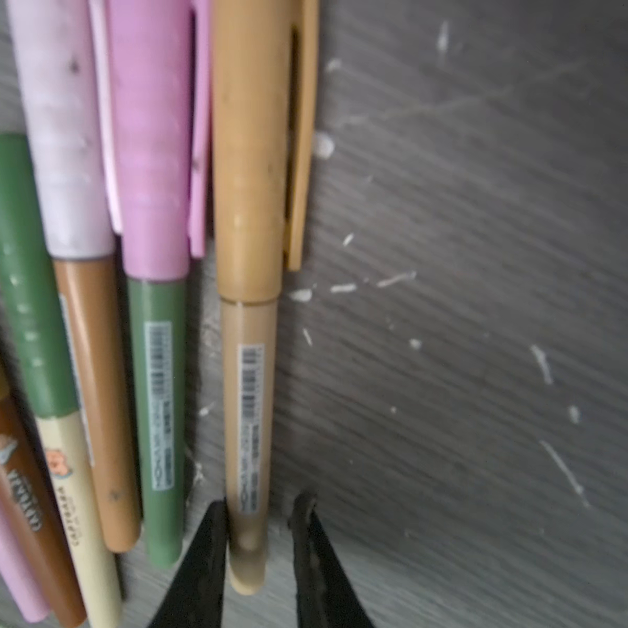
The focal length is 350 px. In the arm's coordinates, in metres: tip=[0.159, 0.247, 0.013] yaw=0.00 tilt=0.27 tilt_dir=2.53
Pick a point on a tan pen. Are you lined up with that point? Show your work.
Tan pen: at (249, 381)
Going straight down, the gripper lands at: (261, 518)
Error right in the image ≈ 0.000 m
Error up in the image ≈ 0.043 m
Image right, in the arm's axes = (cos(yaw), sin(yaw)) = (cos(0.00), sin(0.00)) = (1.000, 0.000)
Image up, in the arm's axes = (-sin(yaw), cos(yaw)) = (0.000, 1.000)
Move = error right × image right + error up × image up = 0.000 × (1.000, 0.000) + 0.043 × (0.000, 1.000) = (0.000, 0.043) m
Goal = tip + move = (0.159, 0.247) + (0.000, 0.043) = (0.159, 0.290) m
Distance to move = √(0.000² + 0.043²) = 0.043 m
Lined up (within 0.02 m)? 0.043 ≥ 0.02, so no
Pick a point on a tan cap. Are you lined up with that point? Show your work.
Tan cap: at (249, 163)
Going straight down, the gripper lands at: (261, 518)
Error right in the image ≈ 0.000 m
Error up in the image ≈ 0.082 m
Image right, in the arm's axes = (cos(yaw), sin(yaw)) = (cos(0.00), sin(0.00)) = (1.000, 0.000)
Image up, in the arm's axes = (-sin(yaw), cos(yaw)) = (0.000, 1.000)
Move = error right × image right + error up × image up = 0.000 × (1.000, 0.000) + 0.082 × (0.000, 1.000) = (0.000, 0.082) m
Goal = tip + move = (0.159, 0.247) + (0.000, 0.082) = (0.159, 0.329) m
Distance to move = √(0.000² + 0.082²) = 0.082 m
Lined up (within 0.02 m)? 0.082 ≥ 0.02, so no
